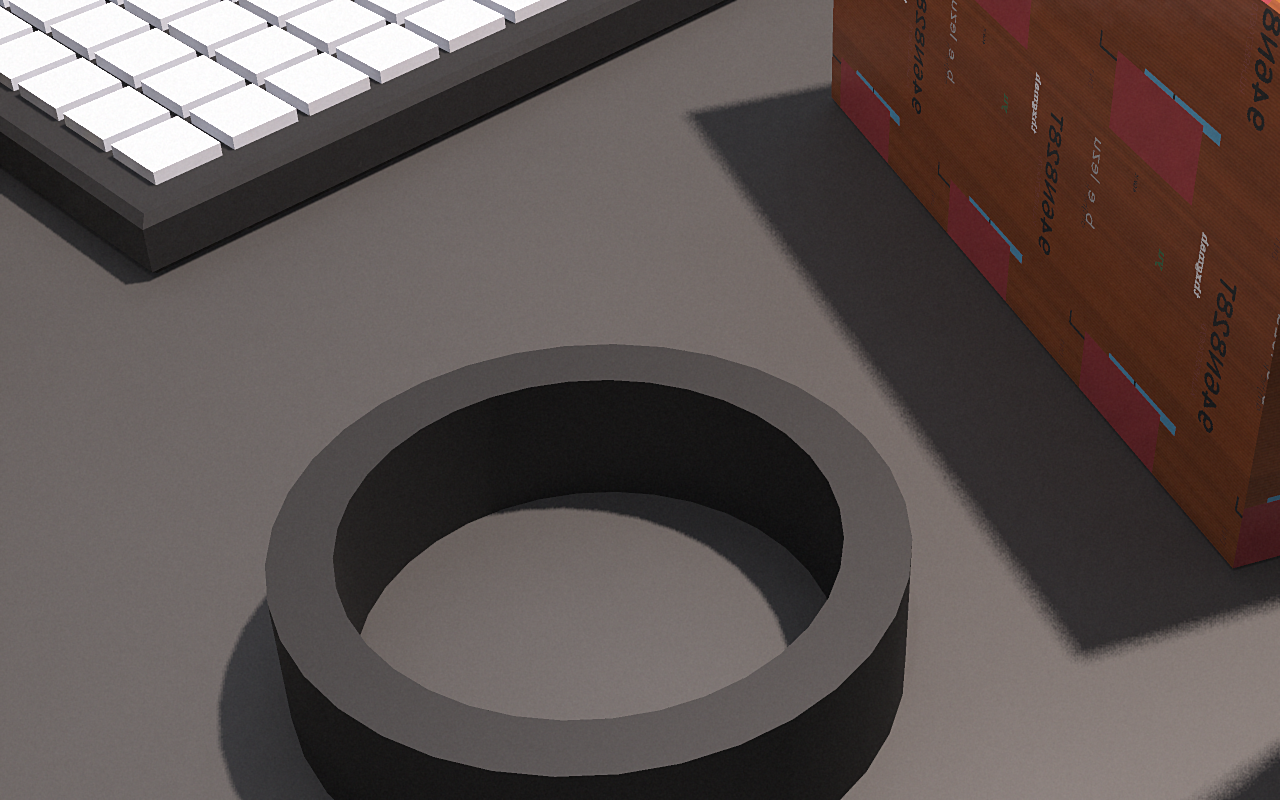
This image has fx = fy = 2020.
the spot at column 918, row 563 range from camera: 329 mm
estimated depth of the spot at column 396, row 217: 419 mm
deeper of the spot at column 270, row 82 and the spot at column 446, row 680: the spot at column 270, row 82
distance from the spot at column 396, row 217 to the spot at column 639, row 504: 107 mm
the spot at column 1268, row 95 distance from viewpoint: 284 mm
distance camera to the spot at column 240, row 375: 377 mm
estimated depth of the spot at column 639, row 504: 343 mm
